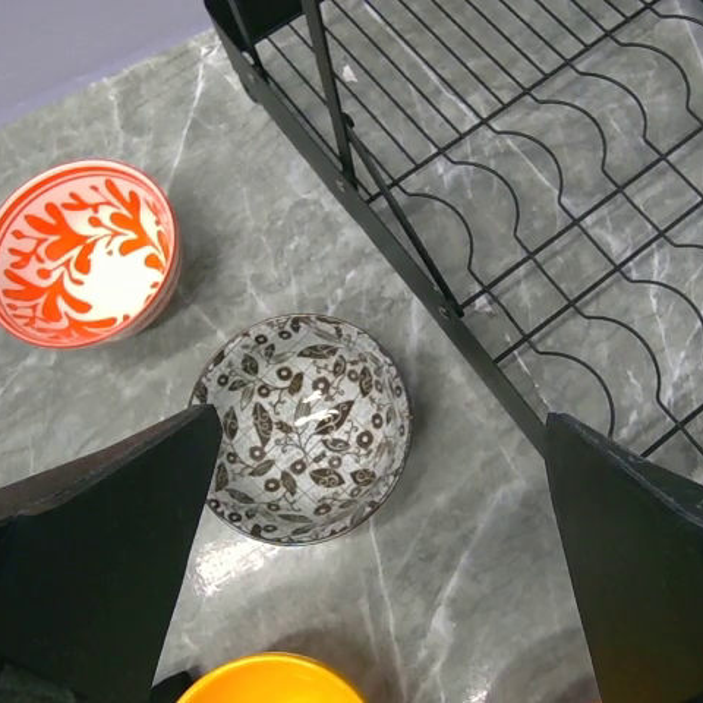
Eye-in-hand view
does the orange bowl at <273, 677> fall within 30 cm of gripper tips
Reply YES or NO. YES
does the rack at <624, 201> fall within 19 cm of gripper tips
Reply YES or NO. NO
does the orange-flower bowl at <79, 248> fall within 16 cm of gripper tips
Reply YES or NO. NO
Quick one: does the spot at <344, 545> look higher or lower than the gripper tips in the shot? lower
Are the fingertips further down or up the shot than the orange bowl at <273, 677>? up
